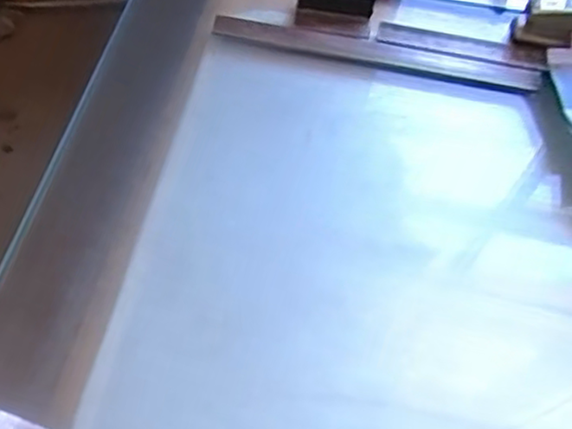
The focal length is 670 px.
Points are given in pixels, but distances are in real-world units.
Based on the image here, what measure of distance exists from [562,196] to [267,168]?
0.238 metres

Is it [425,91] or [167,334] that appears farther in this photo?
[425,91]

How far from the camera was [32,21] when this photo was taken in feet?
6.120

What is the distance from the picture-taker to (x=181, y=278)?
1.661ft

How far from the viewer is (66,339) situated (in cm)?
45.0

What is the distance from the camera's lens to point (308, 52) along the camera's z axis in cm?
64.8

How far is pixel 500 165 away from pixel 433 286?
0.135 metres

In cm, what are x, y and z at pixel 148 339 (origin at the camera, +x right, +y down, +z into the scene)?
(-9.9, 9.0, 47.4)

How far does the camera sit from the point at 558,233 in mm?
578

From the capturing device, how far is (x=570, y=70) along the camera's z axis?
25.90 inches

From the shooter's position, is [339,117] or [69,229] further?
[339,117]

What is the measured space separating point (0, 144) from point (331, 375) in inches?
53.52

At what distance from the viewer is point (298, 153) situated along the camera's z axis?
580 millimetres

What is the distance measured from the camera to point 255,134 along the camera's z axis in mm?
585

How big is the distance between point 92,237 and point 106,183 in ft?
0.196

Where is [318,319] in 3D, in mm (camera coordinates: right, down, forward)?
(22, 76, 494)

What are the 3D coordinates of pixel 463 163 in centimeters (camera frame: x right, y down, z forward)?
(14.3, -4.2, 58.7)

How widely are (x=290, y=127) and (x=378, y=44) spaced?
137mm

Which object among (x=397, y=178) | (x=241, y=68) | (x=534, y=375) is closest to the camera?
(x=534, y=375)

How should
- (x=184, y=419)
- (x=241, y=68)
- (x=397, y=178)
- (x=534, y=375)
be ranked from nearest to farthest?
(x=184, y=419)
(x=534, y=375)
(x=397, y=178)
(x=241, y=68)

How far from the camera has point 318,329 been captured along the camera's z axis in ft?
1.608

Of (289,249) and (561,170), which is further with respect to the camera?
(561,170)
